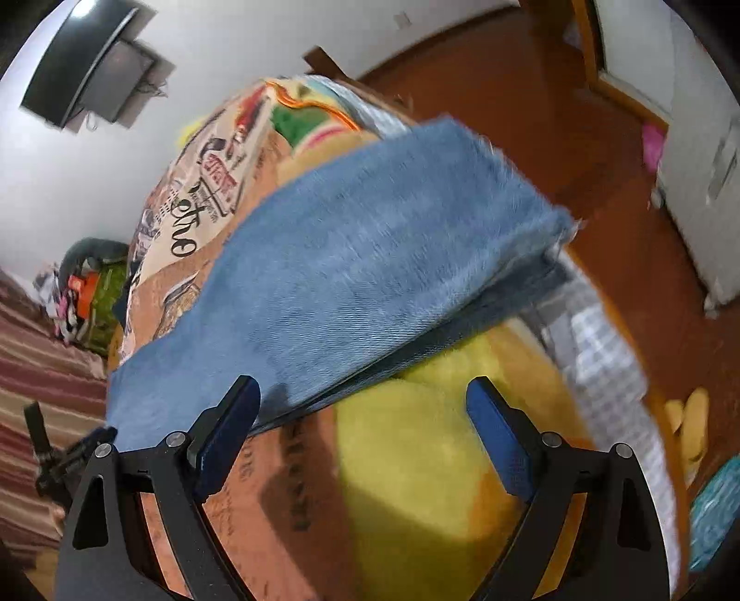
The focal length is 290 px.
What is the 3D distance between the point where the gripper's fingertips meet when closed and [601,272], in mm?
684

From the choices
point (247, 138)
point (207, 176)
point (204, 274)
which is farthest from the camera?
point (207, 176)

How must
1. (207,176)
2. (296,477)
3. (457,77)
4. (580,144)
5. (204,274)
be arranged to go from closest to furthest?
(296,477) → (204,274) → (207,176) → (580,144) → (457,77)

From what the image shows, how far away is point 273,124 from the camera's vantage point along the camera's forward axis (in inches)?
12.51

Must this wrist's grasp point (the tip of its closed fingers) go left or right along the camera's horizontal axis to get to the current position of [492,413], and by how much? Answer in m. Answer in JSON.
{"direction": "right", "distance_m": 0.042}

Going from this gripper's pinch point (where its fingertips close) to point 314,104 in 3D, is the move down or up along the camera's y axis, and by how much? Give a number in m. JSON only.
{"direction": "up", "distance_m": 0.290}

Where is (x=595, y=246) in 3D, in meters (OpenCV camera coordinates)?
(0.574, -0.147, 0.515)

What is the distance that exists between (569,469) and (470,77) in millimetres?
1411

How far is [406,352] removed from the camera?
11.4 cm

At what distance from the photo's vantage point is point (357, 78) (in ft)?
3.974

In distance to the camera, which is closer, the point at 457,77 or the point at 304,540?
the point at 304,540

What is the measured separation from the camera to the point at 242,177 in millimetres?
379

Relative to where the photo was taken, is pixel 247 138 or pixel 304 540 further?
pixel 247 138

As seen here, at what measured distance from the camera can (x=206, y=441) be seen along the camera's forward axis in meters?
0.067

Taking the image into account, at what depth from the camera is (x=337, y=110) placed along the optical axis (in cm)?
27.6

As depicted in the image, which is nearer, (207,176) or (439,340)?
(439,340)

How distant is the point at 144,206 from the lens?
701 mm

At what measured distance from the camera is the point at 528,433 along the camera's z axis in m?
0.068

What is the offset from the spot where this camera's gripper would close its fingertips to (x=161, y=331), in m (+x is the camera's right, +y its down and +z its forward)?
(-0.311, 0.002, 0.232)

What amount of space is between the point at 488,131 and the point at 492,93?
10.48 inches

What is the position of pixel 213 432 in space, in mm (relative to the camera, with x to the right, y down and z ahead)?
(-45, 38, 71)

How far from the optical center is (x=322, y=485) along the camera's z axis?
0.311ft

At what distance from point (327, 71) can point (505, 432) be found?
98.2cm

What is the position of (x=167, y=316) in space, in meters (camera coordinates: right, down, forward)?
(-0.302, 0.016, 0.369)

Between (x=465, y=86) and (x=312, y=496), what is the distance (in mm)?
1365

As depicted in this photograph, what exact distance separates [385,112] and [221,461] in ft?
1.762

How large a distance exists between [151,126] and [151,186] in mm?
374
